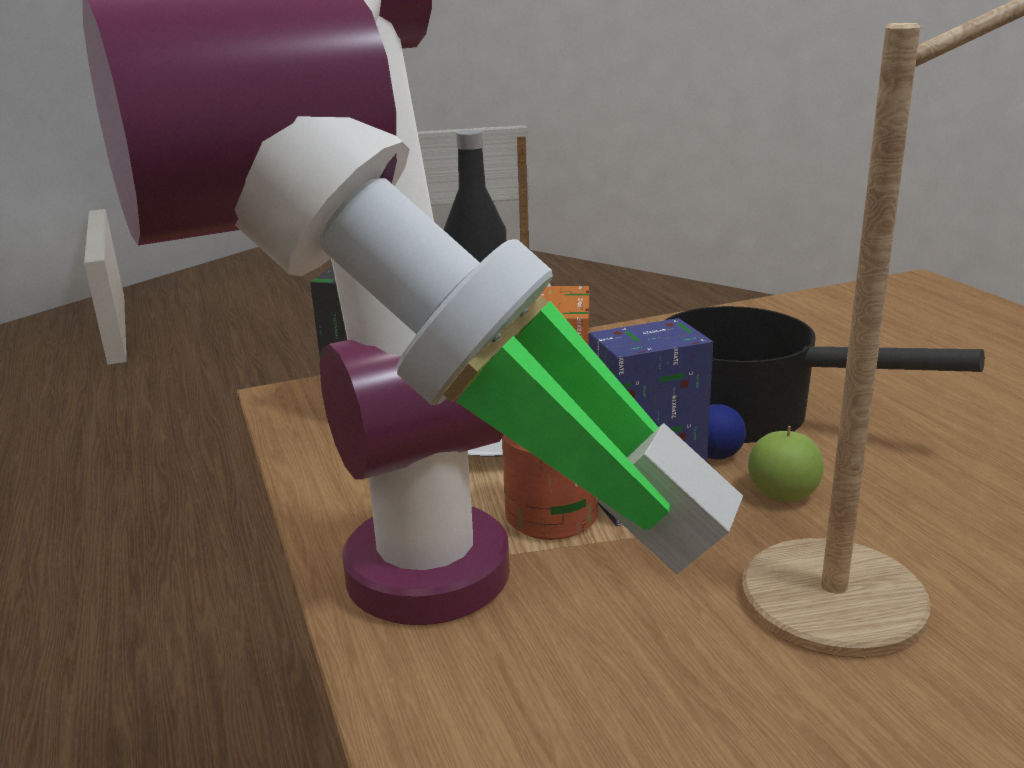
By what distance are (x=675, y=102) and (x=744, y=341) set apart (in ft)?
9.93

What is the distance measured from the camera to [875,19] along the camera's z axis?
335.1cm

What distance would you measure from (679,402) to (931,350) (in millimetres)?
278

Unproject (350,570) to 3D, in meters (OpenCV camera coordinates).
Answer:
(-0.131, 0.152, 0.779)

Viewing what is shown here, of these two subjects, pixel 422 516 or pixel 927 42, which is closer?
pixel 927 42

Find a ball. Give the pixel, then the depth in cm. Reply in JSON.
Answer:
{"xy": [724, 432], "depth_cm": 95.9}

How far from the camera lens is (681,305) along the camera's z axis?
3.88 m

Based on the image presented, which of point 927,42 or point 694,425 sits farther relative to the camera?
point 694,425

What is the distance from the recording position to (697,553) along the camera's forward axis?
0.43 metres

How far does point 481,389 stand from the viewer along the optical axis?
1.399ft

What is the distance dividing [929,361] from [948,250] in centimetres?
283.0

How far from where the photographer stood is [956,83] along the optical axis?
326.2cm

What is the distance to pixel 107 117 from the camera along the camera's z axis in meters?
0.43

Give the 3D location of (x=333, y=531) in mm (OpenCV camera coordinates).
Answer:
(-167, 138, 894)

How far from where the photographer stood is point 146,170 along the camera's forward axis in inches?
15.52

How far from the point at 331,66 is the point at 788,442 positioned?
610 mm

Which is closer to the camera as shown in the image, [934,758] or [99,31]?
[99,31]

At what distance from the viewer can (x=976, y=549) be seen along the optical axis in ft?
2.72
